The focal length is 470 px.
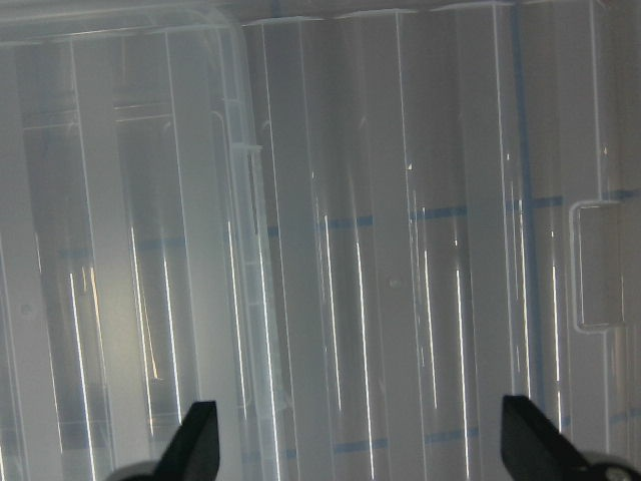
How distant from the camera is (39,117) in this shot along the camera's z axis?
46.8 cm

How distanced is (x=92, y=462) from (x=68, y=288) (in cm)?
18.8

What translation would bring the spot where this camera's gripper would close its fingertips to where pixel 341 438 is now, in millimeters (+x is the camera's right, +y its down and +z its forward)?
(8, 154, 339)

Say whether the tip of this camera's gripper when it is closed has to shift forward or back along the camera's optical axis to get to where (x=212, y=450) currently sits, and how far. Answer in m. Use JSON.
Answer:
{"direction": "back", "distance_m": 0.020}

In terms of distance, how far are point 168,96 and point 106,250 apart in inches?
6.64

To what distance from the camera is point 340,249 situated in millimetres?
487

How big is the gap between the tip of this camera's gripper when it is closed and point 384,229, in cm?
33.8

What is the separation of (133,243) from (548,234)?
0.43 m

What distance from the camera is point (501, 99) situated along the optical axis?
0.48 m

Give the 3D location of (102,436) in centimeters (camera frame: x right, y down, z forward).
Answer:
(-23.2, 20.7, 49.1)

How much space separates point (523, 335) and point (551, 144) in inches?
7.98

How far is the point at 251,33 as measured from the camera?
470mm

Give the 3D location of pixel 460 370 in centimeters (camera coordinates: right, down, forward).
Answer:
(14.7, 13.9, 49.8)

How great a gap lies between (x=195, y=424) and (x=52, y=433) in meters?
0.46

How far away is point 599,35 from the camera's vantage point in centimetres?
47.8

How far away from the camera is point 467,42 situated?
47.6 cm

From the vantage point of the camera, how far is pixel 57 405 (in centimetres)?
48.7

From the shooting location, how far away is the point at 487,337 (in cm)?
49.6

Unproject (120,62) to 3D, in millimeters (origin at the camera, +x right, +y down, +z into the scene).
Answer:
(-203, -179, 467)

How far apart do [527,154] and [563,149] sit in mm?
38

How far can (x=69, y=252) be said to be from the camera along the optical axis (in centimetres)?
47.8

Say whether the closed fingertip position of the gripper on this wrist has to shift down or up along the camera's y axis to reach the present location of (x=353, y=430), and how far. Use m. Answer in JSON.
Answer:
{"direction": "down", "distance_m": 0.146}
